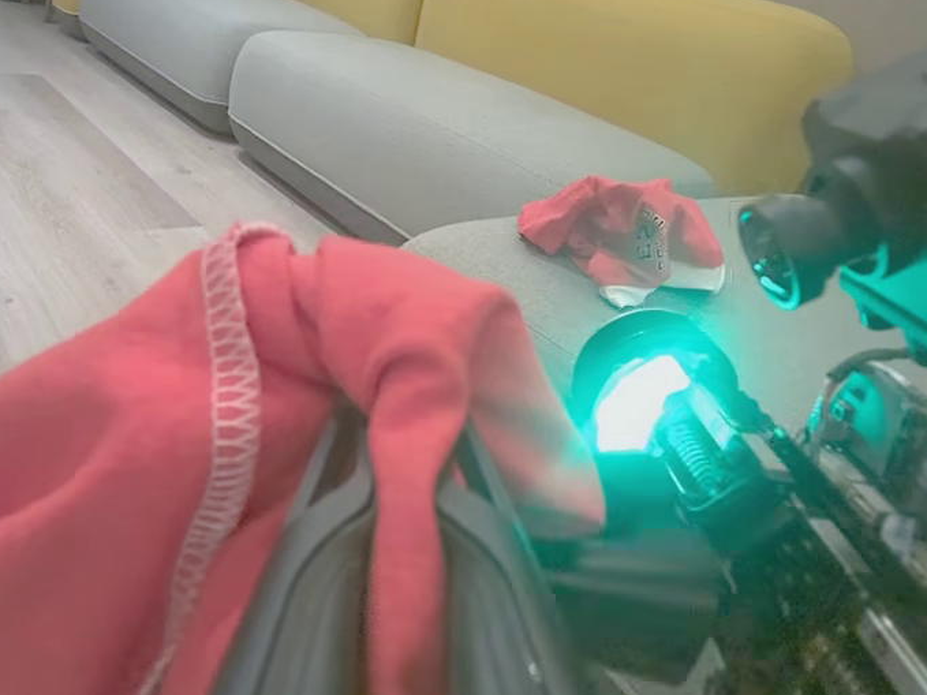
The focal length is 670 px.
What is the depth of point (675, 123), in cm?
158.1
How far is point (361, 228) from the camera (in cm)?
147.4
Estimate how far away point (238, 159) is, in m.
1.906
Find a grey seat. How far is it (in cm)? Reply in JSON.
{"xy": [172, 17], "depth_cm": 203.1}
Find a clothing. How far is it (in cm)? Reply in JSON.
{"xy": [627, 228], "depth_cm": 64.6}
